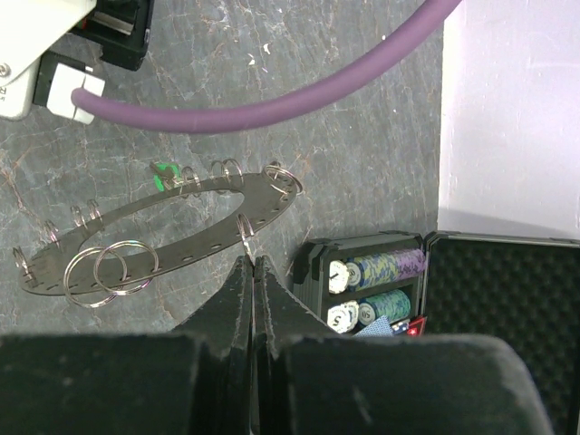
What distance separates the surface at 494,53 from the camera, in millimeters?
610 mm from the camera.
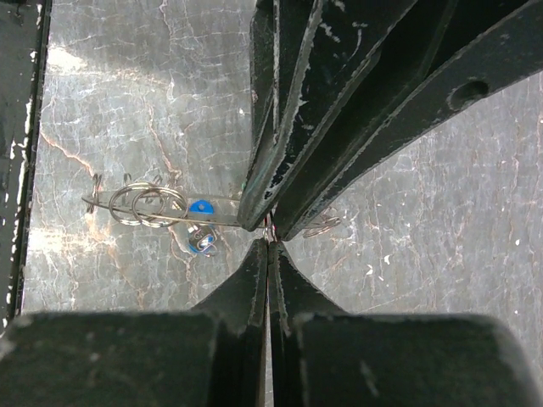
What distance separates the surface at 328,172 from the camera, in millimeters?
110 mm from the camera.
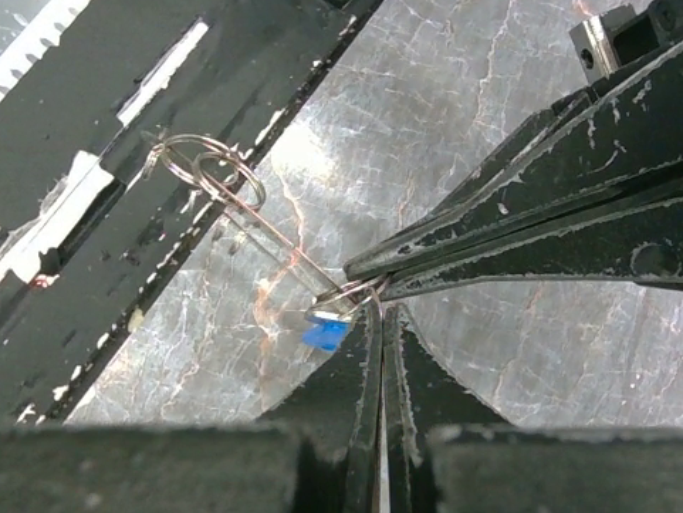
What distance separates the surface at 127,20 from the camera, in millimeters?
335 mm from the camera.
